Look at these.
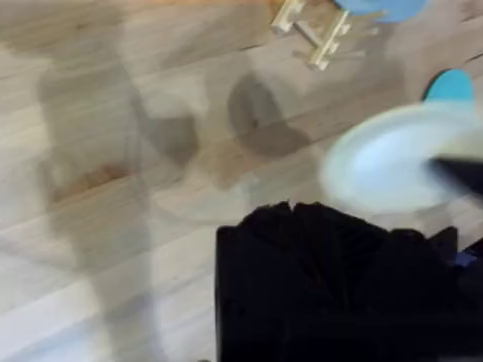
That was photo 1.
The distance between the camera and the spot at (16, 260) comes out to 0.334m.
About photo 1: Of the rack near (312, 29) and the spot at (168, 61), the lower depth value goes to the spot at (168, 61).
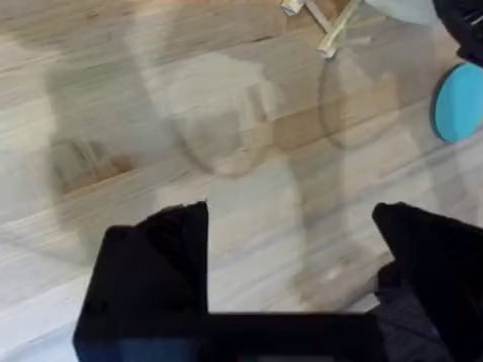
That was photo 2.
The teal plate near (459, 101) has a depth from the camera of 0.577m.
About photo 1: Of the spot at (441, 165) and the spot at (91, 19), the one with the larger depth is the spot at (91, 19).
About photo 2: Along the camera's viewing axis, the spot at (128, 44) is 0.337m out.
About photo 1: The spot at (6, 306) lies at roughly 0.339m from the camera.
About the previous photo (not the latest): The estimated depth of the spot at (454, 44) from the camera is 0.571m.
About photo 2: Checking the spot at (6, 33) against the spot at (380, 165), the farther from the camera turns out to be the spot at (380, 165).
